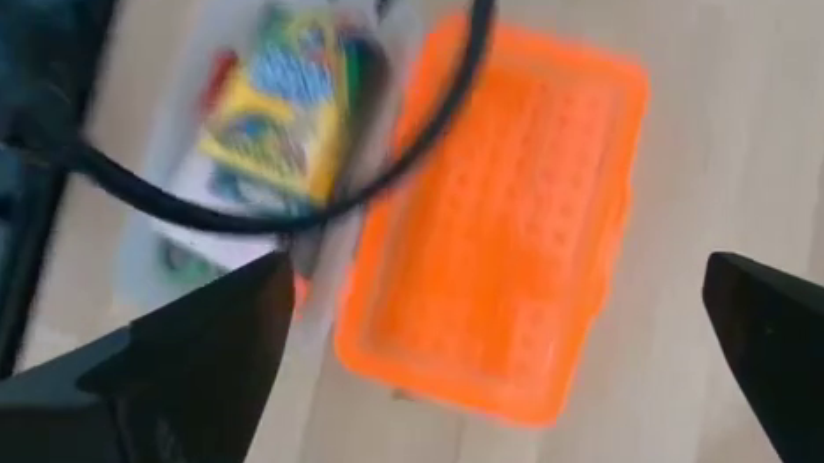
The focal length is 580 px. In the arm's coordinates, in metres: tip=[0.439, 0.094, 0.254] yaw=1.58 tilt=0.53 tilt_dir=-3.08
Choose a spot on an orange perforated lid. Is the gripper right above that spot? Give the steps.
Orange perforated lid: pixel (481, 277)
Spot straight below the gripper: (473, 280)
Offset right in the image: about 0.005 m
Offset up in the image: about 0.003 m
Image right, in the arm's axes = (cos(yaw), sin(yaw)) = (cos(1.58), sin(1.58)) = (-0.009, 1.000)
Image up, in the arm's axes = (-sin(yaw), cos(yaw)) = (-1.000, -0.009)
Move = offset right * image right + offset up * image up = 0.005 * (-0.009, 1.000) + 0.003 * (-1.000, -0.009) = (-0.003, 0.005) m
Target = tip + move = (0.439, 0.094) + (-0.003, 0.005) = (0.436, 0.099) m
Length of the move = sqrt((-0.003)^2 + 0.005^2) = 0.006 m
Lined up (within 0.02 m)? 0.006 < 0.02, so yes
